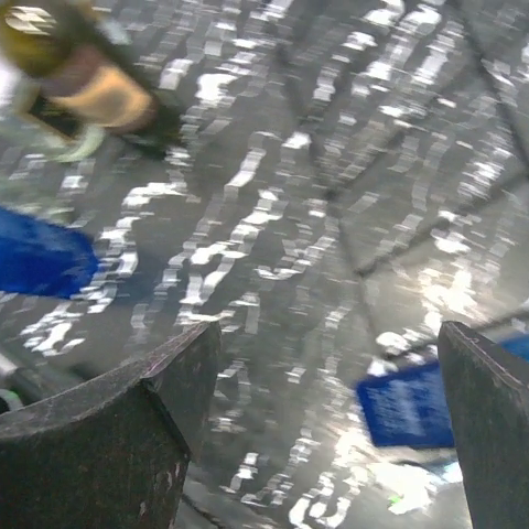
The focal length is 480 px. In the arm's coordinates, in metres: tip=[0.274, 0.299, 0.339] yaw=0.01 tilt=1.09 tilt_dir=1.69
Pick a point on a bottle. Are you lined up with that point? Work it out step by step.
Bottle: pixel (56, 44)
Going straight down, the gripper lands at: (401, 356)
Offset right in the image ≈ -0.233 m
Offset up in the image ≈ 0.229 m
Image right, in the arm's axes = (cos(yaw), sin(yaw)) = (cos(0.01), sin(0.01)) = (1.000, 0.010)
Image up, in the arm's axes = (-sin(yaw), cos(yaw)) = (-0.010, 1.000)
Move = offset right × image right + offset up × image up = -0.233 × (1.000, 0.010) + 0.229 × (-0.010, 1.000) = (-0.235, 0.227) m
Goal = tip + move = (0.274, 0.299) + (-0.235, 0.227) = (0.039, 0.526) m
Length of the move = √((-0.235)² + 0.227²) = 0.327 m
Lined up (within 0.02 m)? 0.327 ≥ 0.02, so no
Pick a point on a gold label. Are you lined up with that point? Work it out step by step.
Gold label: pixel (111, 101)
Going straight down, the gripper lands at: (401, 356)
Offset right in the image ≈ -0.235 m
Offset up in the image ≈ 0.221 m
Image right, in the arm's axes = (cos(yaw), sin(yaw)) = (cos(0.01), sin(0.01)) = (1.000, 0.010)
Image up, in the arm's axes = (-sin(yaw), cos(yaw)) = (-0.010, 1.000)
Move = offset right × image right + offset up × image up = -0.235 × (1.000, 0.010) + 0.221 × (-0.010, 1.000) = (-0.237, 0.219) m
Goal = tip + move = (0.274, 0.299) + (-0.237, 0.219) = (0.037, 0.518) m
Length of the move = √((-0.237)² + 0.219²) = 0.323 m
Lined up (within 0.02 m)? 0.323 ≥ 0.02, so no
